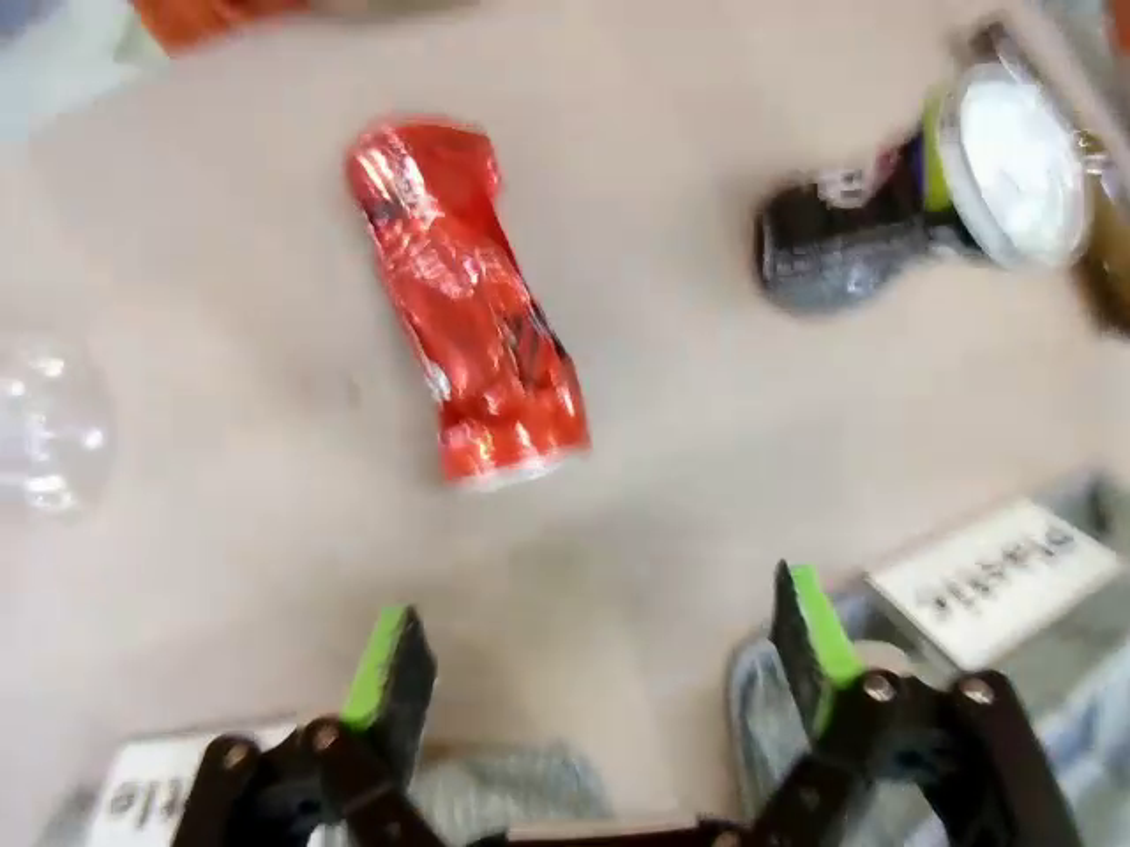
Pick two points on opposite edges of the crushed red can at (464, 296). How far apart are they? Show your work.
Actual size: about 4.1 cm
Edges: (402, 317), (521, 278)
Apparent size = sqrt((521 - 402)^2 + (317 - 278)^2) = 125 px
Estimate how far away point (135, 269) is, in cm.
21.3
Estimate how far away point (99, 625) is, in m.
0.211
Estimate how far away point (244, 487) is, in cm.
22.2
